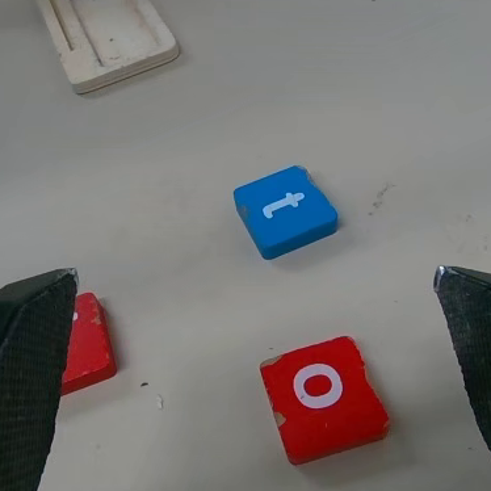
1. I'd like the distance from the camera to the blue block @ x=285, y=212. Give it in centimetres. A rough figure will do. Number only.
18
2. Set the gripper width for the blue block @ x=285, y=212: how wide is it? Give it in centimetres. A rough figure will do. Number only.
3
